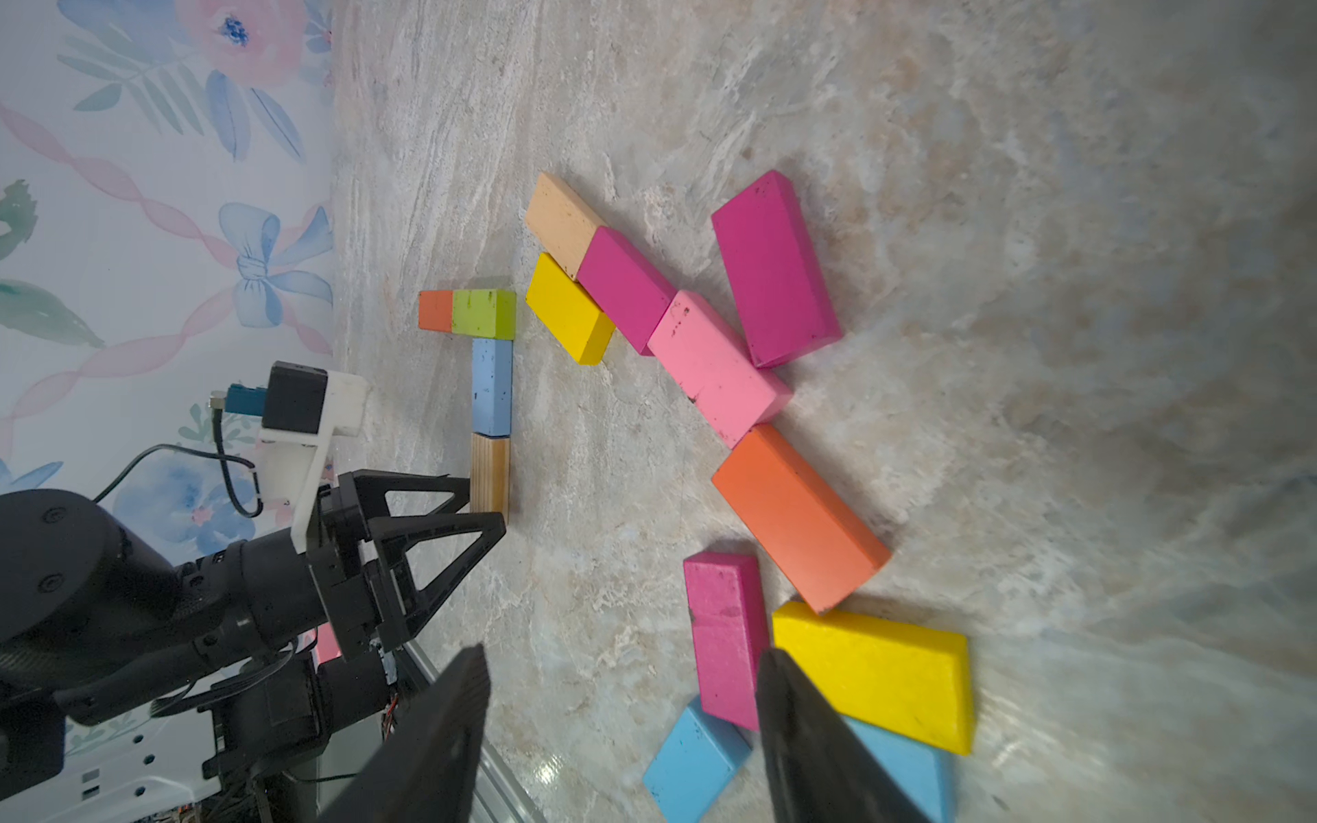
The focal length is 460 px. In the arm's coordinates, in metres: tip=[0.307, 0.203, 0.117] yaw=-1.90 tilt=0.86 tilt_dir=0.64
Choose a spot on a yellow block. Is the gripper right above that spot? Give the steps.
Yellow block: at (877, 669)
Going straight down, the gripper lands at: (812, 563)
Offset right in the picture ≈ 0.020 m
Offset up in the picture ≈ -0.028 m
Picture right, in the arm's axes = (cos(yaw), sin(yaw)) = (cos(-1.90), sin(-1.90)) = (-0.323, -0.946)
Picture up, in the arm's axes = (-sin(yaw), cos(yaw)) = (0.946, -0.323)
Move = offset right * picture right + offset up * picture up = 0.020 * (-0.323, -0.946) + (-0.028) * (0.946, -0.323) = (-0.033, -0.010) m
Goal = tip + move = (0.307, 0.203) + (-0.033, -0.010) = (0.274, 0.193) m
Length of the move = sqrt((-0.033)^2 + (-0.010)^2) = 0.034 m
Lined up (within 0.02 m)? 0.034 >= 0.02, so no
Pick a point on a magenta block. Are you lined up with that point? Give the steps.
Magenta block: at (723, 633)
Going straight down, the gripper lands at: (812, 563)
Offset right in the picture ≈ -0.037 m
Offset up in the picture ≈ -0.036 m
Picture right, in the arm's axes = (cos(yaw), sin(yaw)) = (cos(-1.90), sin(-1.90)) = (-0.323, -0.946)
Picture up, in the arm's axes = (-sin(yaw), cos(yaw)) = (0.946, -0.323)
Move = offset right * picture right + offset up * picture up = -0.037 * (-0.323, -0.946) + (-0.036) * (0.946, -0.323) = (-0.022, 0.047) m
Goal = tip + move = (0.307, 0.203) + (-0.022, 0.047) = (0.285, 0.250) m
Length of the move = sqrt((-0.022)^2 + 0.047^2) = 0.052 m
Lined up (within 0.02 m)? 0.052 >= 0.02, so no
